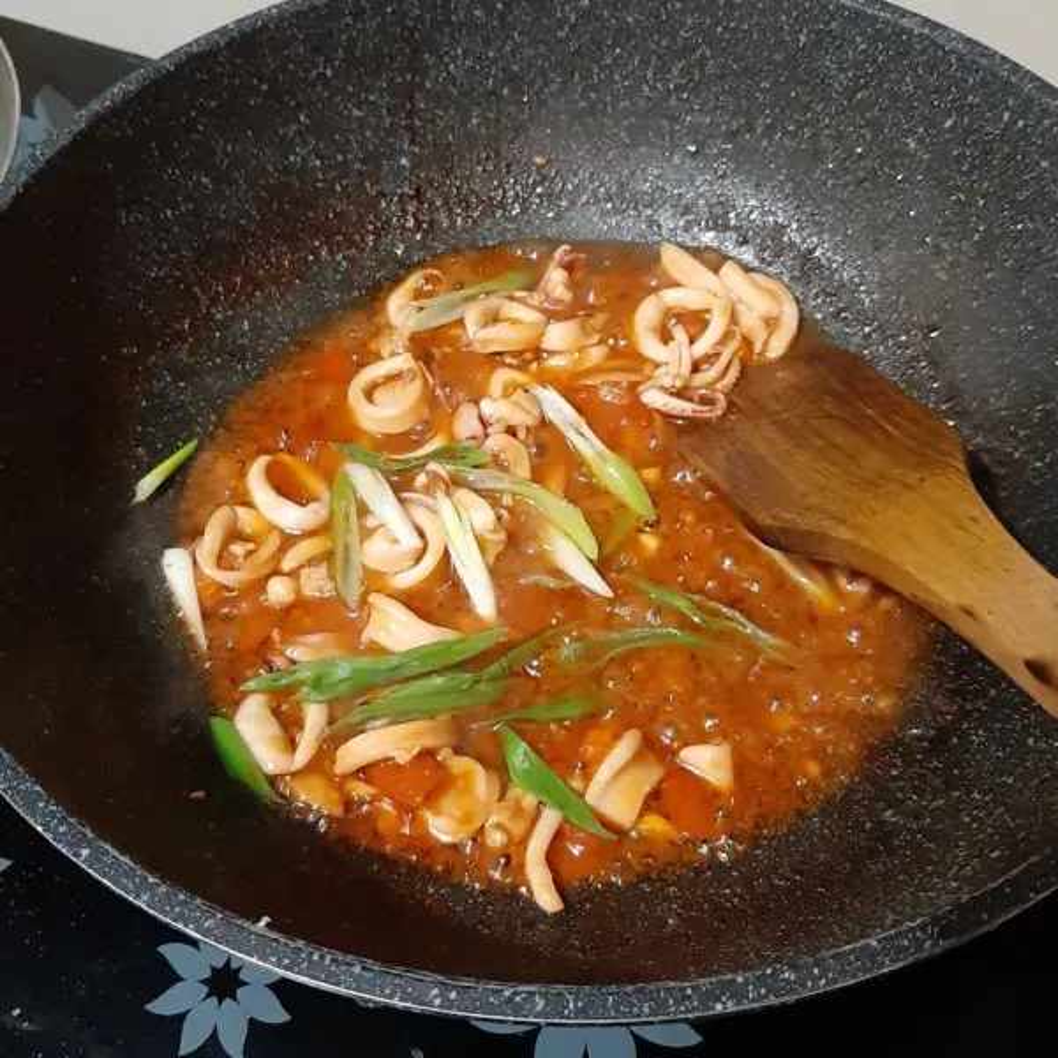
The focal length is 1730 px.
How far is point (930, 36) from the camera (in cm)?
51.5
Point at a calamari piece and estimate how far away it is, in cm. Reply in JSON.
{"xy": [395, 743], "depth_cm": 46.7}
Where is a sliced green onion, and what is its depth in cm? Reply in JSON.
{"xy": [374, 667], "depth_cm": 47.4}
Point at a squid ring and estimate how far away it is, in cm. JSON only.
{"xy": [247, 531], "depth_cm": 51.0}
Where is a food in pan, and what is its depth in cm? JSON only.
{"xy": [526, 577], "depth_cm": 50.4}
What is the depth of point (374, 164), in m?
0.560
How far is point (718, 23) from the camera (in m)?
0.539
